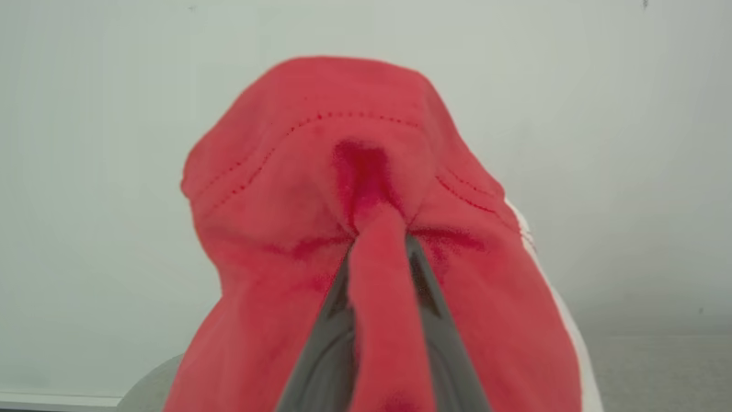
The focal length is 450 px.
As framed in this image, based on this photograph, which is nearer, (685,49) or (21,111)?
(685,49)

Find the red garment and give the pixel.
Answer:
(300, 165)

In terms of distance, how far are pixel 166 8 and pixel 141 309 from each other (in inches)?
13.31

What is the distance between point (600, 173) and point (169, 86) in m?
0.40

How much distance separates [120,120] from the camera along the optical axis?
0.41 m

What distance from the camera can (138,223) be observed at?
46.6cm

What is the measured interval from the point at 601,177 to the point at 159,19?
414mm

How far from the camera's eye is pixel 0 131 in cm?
42.5

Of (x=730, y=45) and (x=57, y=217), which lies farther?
(x=57, y=217)

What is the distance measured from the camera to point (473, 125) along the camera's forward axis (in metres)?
0.40

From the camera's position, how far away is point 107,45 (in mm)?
385

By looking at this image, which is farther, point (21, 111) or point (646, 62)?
point (21, 111)

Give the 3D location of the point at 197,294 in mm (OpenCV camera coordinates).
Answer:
(-195, 103, 506)

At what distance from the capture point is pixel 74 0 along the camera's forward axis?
1.210 ft

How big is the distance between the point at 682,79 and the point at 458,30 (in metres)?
0.20

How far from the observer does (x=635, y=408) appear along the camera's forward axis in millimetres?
319

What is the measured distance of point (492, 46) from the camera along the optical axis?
1.214 feet

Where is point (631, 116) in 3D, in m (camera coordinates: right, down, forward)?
(0.233, -0.079, 0.390)
